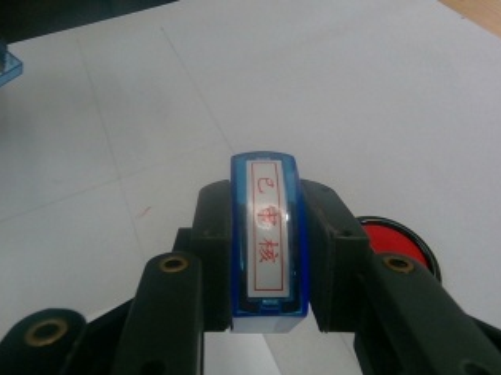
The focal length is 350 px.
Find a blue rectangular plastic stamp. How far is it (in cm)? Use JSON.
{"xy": [269, 282], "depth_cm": 8.7}
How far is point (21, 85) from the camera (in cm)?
35.3
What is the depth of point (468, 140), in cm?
27.2
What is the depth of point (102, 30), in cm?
40.2
